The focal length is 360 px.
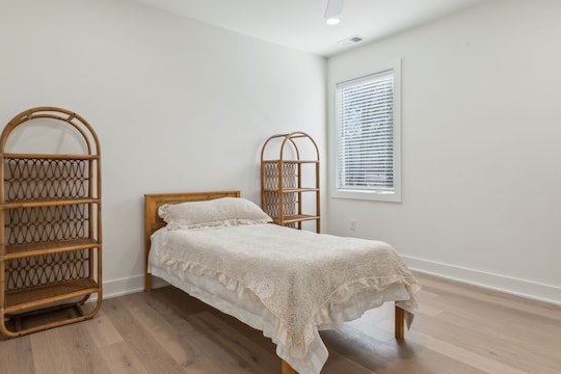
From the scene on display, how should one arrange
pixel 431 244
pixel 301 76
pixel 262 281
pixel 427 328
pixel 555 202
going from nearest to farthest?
pixel 262 281 → pixel 427 328 → pixel 555 202 → pixel 431 244 → pixel 301 76

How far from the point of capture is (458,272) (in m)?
3.62

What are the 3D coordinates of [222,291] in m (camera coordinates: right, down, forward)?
(-0.36, 0.65, 2.24)

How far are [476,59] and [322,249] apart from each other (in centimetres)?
257

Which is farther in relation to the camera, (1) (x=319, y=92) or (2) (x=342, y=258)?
(1) (x=319, y=92)

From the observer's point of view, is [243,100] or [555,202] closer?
[555,202]

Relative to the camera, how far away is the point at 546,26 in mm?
2984

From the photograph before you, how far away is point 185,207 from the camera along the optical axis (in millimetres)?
3181

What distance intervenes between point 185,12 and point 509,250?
12.4 feet

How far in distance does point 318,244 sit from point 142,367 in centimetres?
125

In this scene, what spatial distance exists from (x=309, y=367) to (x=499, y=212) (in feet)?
8.37

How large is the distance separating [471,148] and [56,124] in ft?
12.2

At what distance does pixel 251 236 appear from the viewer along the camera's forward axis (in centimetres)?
274

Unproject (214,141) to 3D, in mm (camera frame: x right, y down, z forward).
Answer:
(-715, -490, 3825)

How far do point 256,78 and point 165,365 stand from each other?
10.3 feet

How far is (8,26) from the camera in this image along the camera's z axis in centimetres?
260

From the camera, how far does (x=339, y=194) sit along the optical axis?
484cm

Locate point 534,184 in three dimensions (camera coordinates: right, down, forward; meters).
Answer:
(2.16, -0.03, 3.11)

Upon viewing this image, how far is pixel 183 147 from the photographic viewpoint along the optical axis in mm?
3576

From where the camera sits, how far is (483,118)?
3396mm

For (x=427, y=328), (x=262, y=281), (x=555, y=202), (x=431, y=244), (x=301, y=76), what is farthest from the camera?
(x=301, y=76)

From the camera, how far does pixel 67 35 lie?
2858 millimetres

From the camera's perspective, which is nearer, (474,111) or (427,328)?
(427,328)
